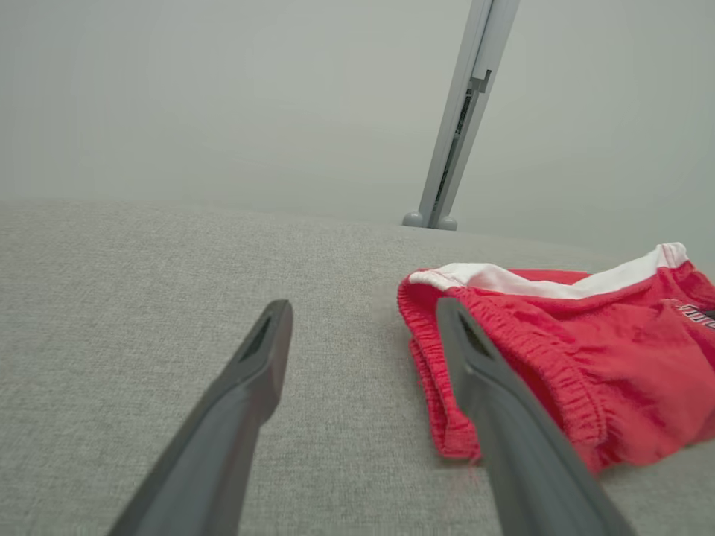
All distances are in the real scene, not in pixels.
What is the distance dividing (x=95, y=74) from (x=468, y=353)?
0.701 metres

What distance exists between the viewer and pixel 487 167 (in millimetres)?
661

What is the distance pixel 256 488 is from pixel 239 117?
57.7cm

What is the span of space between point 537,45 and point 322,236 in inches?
19.32

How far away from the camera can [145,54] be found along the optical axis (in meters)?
0.535

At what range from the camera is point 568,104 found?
0.599 metres

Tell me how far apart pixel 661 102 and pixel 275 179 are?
0.691 meters

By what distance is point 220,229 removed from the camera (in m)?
0.322

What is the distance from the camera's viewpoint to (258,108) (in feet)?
1.923

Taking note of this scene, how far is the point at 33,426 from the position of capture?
0.510 feet

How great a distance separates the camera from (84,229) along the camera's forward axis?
29.7 centimetres

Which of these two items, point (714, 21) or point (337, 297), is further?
point (714, 21)

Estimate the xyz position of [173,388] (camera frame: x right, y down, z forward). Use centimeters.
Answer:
(-8.8, 5.8, 17.9)

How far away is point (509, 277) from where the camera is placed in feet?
0.734

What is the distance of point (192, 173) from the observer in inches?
25.31

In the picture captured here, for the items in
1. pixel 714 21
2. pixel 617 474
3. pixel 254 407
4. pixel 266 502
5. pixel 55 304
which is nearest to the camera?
pixel 254 407

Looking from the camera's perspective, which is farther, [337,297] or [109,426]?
[337,297]

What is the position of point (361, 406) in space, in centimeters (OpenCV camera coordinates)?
(0.1, 6.8, 18.3)

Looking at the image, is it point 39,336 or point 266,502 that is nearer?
point 266,502

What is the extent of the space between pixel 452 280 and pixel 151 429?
0.157 metres

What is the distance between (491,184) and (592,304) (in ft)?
1.590

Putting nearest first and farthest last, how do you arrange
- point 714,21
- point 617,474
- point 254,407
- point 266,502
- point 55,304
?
point 254,407
point 266,502
point 617,474
point 55,304
point 714,21

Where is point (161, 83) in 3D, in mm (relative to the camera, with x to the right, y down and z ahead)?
(-302, -285, 558)
